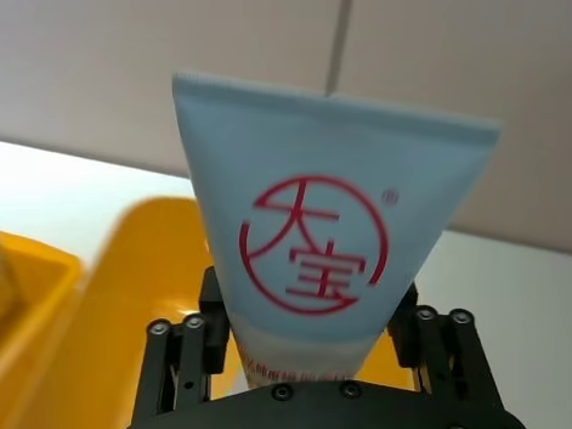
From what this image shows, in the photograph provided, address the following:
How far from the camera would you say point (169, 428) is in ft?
0.37

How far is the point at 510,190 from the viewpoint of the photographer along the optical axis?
0.50 meters

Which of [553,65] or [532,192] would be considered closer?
[553,65]

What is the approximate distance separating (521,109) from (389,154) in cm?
39.7

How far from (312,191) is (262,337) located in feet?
0.19

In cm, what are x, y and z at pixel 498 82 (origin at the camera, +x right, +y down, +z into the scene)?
(19.1, -11.9, 43.0)

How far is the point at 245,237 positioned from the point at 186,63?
40.7 cm

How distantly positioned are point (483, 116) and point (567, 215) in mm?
154

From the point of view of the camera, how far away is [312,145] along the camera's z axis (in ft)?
0.35

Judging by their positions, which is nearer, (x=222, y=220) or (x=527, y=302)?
(x=222, y=220)

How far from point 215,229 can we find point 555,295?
0.49 metres

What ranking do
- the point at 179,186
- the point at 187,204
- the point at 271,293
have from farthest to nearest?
the point at 179,186
the point at 187,204
the point at 271,293

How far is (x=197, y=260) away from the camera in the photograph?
41.5cm

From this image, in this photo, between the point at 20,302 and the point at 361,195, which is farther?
the point at 20,302

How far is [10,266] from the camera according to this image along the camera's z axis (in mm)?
370

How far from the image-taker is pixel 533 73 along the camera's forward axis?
0.42m

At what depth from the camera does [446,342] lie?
0.15 meters

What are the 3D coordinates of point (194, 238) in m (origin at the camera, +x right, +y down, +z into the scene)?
(-0.076, 0.021, 0.399)

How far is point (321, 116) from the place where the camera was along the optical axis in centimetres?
10.2

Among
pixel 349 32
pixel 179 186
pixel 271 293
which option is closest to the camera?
pixel 271 293

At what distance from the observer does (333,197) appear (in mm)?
114

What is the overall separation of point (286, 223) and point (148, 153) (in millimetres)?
490

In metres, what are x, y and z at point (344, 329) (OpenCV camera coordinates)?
(0.018, 0.035, 0.144)
